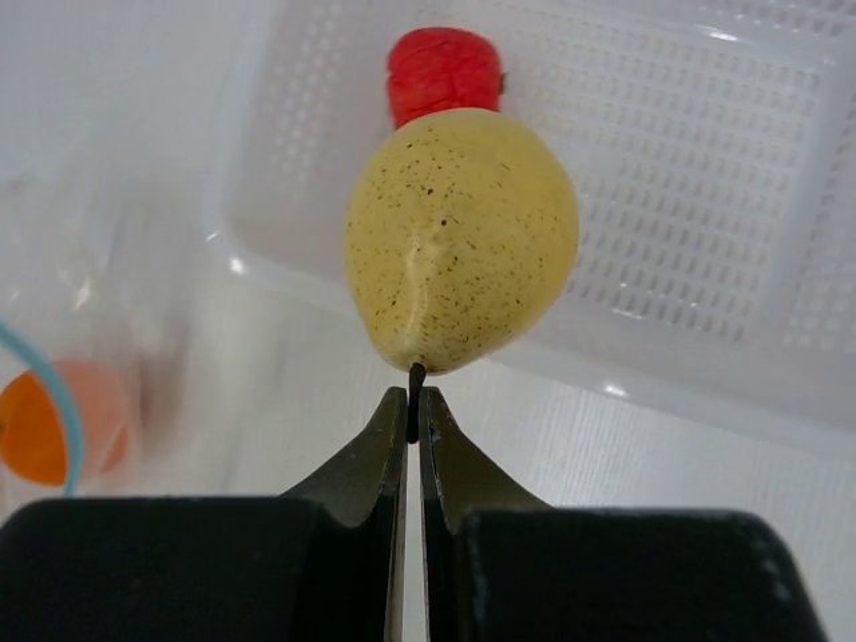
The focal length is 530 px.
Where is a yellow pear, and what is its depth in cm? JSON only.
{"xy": [462, 228], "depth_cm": 13.5}
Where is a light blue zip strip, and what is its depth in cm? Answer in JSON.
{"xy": [16, 344], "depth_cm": 37.3}
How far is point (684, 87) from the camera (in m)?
0.321
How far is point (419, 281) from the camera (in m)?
0.136
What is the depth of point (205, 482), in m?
0.354
